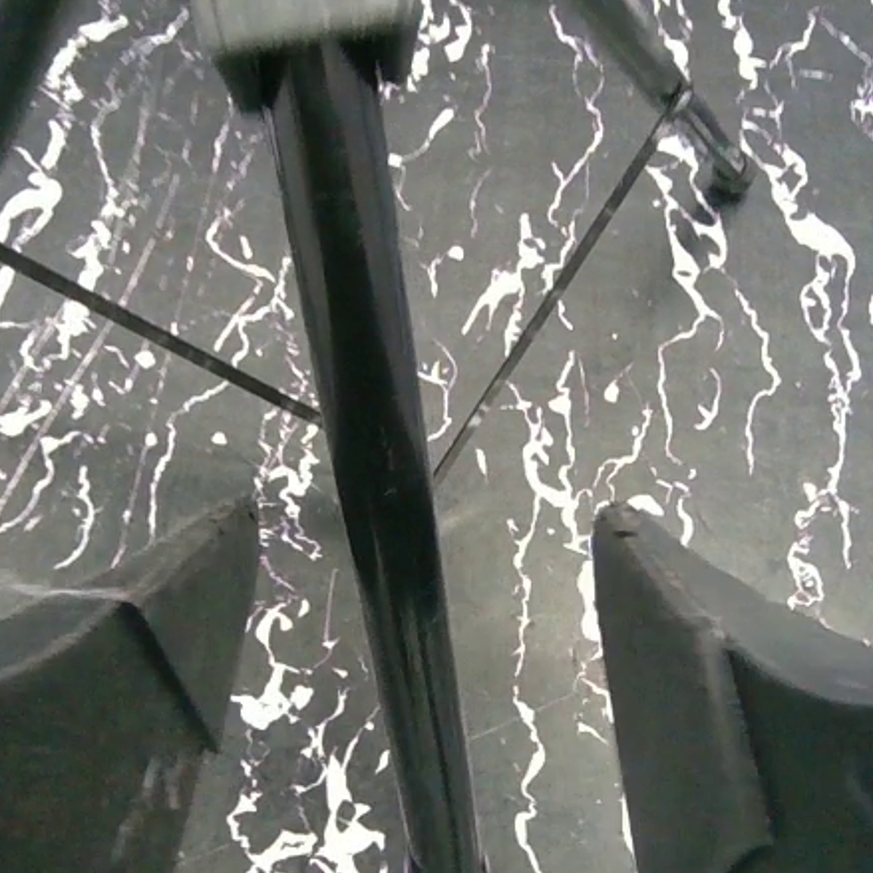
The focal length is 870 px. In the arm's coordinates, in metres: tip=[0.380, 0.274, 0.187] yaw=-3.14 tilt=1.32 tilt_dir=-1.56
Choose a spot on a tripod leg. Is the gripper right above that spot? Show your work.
Tripod leg: pixel (325, 106)
Where the gripper would land: (419, 520)
Gap right in the picture ≈ -0.004 m
Gap up in the picture ≈ 0.018 m
Picture right, in the arm's axes = (cos(yaw), sin(yaw)) = (cos(-3.14), sin(-3.14)) = (-1.000, -0.002)
Picture up, in the arm's axes = (-sin(yaw), cos(yaw)) = (0.002, -1.000)
Move = gap right × picture right + gap up × picture up = -0.004 × (-1.000, -0.002) + 0.018 × (0.002, -1.000) = (0.004, -0.018) m
Goal = tip + move = (0.380, 0.274) + (0.004, -0.018) = (0.384, 0.256) m
Length of the move = √(0.004² + (-0.018)²) = 0.018 m
Lined up (within 0.02 m)? 0.018 < 0.02, so yes
